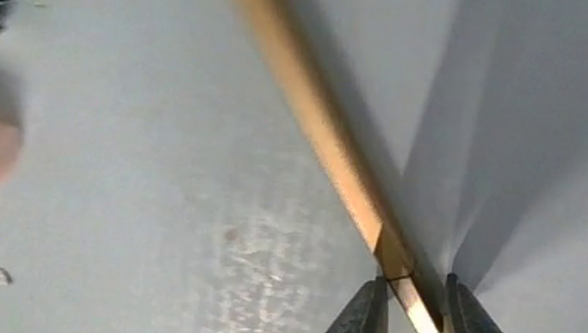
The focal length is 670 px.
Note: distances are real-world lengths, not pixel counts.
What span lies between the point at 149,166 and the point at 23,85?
0.090 feet

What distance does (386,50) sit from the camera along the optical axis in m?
0.118

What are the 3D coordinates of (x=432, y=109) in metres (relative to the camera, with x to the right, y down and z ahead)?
(0.026, -0.011, 0.122)

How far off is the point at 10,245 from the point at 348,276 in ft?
0.269

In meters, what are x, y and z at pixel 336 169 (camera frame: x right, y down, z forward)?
(0.009, 0.001, 0.133)

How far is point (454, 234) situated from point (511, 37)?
0.146 ft

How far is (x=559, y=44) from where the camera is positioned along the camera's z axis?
0.109m

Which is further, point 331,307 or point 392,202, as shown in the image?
point 331,307

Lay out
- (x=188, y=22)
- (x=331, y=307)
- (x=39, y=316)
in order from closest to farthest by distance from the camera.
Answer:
(x=188, y=22) → (x=331, y=307) → (x=39, y=316)

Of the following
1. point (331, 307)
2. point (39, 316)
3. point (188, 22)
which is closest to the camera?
point (188, 22)

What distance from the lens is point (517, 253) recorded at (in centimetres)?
13.5

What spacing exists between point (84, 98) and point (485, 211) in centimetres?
8.2

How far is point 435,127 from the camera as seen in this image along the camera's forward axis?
12.4 centimetres

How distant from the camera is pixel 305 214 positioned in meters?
0.144

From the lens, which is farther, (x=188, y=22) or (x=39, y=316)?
(x=39, y=316)

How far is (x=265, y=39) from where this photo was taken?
12.3cm

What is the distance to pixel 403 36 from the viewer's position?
116 millimetres

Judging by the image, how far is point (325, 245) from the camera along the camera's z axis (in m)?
0.148

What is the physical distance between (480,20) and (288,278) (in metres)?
0.075

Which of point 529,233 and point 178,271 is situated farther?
point 178,271

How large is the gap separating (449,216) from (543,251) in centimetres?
2.2

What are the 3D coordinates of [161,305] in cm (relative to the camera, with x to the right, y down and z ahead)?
(-3.2, 3.5, 17.2)

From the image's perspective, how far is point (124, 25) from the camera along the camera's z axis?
0.426ft
